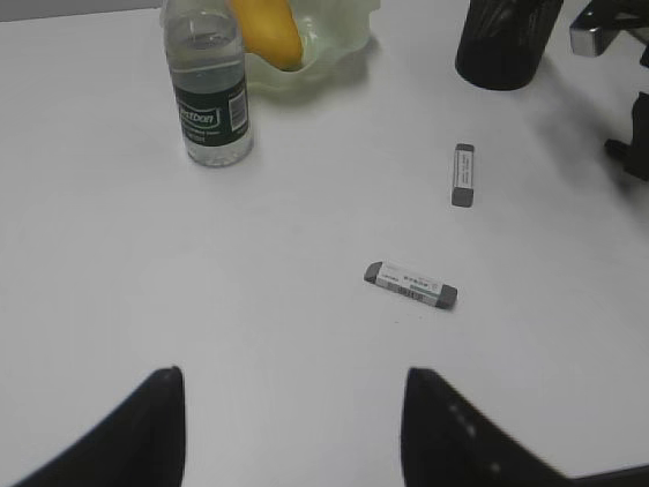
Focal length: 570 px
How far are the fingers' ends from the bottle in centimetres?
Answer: approx. 35.1 cm
